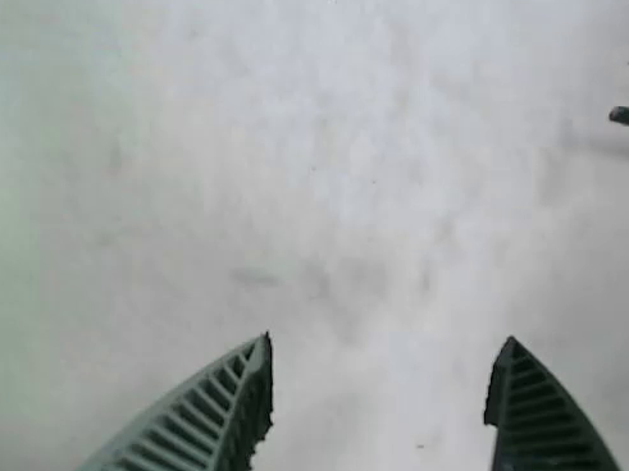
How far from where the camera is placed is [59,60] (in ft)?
0.565

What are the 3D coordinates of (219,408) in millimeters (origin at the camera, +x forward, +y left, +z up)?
(103, 17, -31)

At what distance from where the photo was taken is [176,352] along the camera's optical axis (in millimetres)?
161

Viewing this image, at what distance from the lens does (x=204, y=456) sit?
92 mm

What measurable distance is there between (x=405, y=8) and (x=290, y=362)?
10.4cm

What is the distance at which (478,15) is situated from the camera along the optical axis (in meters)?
0.162

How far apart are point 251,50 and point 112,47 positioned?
4.2cm

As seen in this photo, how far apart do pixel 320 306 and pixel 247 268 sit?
0.076 ft

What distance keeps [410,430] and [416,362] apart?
0.018m

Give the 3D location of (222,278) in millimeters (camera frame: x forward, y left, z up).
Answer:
(163, 26, -12)

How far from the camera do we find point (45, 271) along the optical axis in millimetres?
166

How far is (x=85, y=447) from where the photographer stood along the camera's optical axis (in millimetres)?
160

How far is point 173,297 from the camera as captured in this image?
163 millimetres

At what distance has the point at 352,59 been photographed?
0.165 m

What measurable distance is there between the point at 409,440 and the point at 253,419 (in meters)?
0.062

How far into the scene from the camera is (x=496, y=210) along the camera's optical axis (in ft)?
0.516

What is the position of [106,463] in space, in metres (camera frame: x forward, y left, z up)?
(0.088, 0.032, -0.035)

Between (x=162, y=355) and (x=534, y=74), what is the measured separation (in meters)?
0.128
